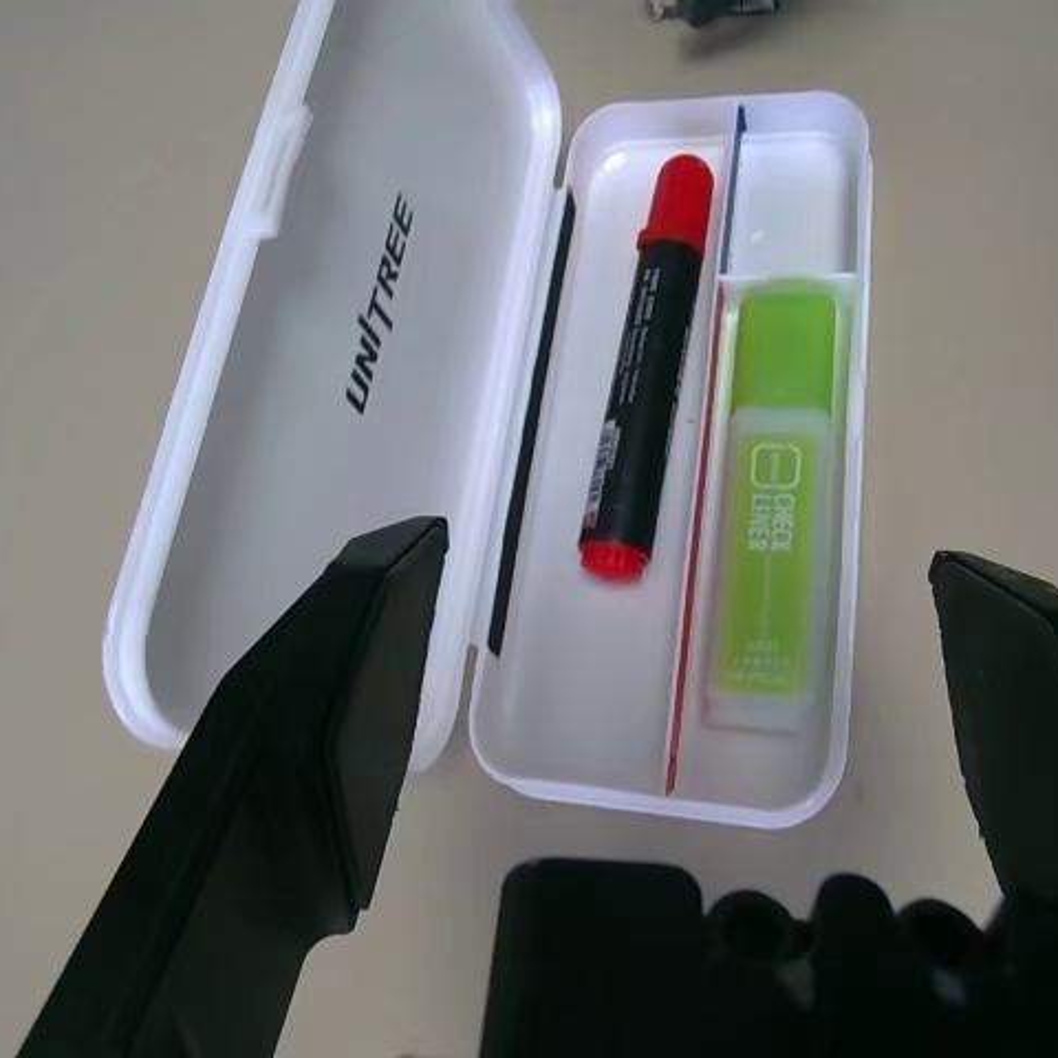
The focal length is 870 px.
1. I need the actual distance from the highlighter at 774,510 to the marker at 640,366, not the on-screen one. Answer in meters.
Around 0.052 m.
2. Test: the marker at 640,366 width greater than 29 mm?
no
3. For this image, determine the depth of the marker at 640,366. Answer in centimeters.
22.6 cm from the camera.
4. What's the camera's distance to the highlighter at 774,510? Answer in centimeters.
That's 20.9 cm.
